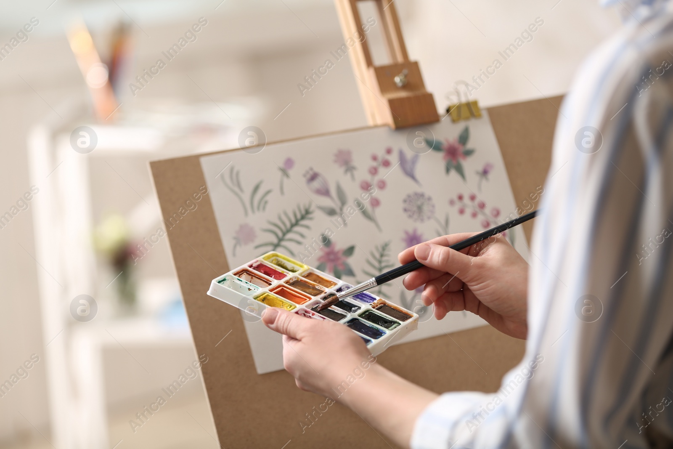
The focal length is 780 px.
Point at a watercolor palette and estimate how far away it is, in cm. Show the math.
Pixel: (309, 296)
Opposite edges: (216, 277), (416, 328)
Size in pixels = √((416 − 216)² + (328 − 277)²) = 206 px
Physical size ≈ 15.8 cm
Distance from the camera = focal length × physical size ÷ size in pixels = 780 × 15.8 ÷ 206 = 59.8 cm
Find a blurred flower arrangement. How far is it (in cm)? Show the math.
Pixel: (118, 256)
Opposite edges: (108, 215), (132, 309)
Size in pixels = √((132 − 108)² + (309 − 215)²) = 97 px
Physical size ≈ 20.2 cm
Distance from the camera = focal length × physical size ÷ size in pixels = 780 × 20.2 ÷ 97 = 162.4 cm
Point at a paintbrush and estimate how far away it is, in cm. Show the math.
Pixel: (419, 265)
Opposite edges: (316, 309), (536, 213)
Size in pixels = √((536 − 316)² + (309 − 213)²) = 240 px
Physical size ≈ 18.4 cm
Distance from the camera = focal length × physical size ÷ size in pixels = 780 × 18.4 ÷ 240 = 59.8 cm
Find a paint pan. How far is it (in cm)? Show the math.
Pixel: (284, 262)
Opposite edges: (264, 256), (305, 269)
Size in pixels = √((305 − 264)² + (269 − 256)²) = 43 px
Physical size ≈ 3.5 cm
Distance from the camera = focal length × physical size ÷ size in pixels = 780 × 3.5 ÷ 43 = 63.5 cm
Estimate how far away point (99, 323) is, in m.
1.533
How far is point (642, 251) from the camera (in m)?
0.398
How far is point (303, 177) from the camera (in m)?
0.708
